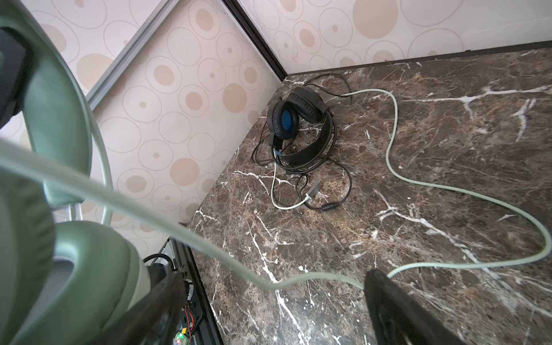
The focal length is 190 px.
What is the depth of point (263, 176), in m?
0.58
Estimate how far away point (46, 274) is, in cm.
8.8
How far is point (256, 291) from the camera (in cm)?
40.8
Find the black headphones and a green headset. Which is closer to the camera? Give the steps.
Black headphones: at (303, 104), depth ≈ 47.8 cm
Green headset: at (73, 273), depth ≈ 9.2 cm
Depths: 9.2 < 47.8
Closer to the camera: green headset
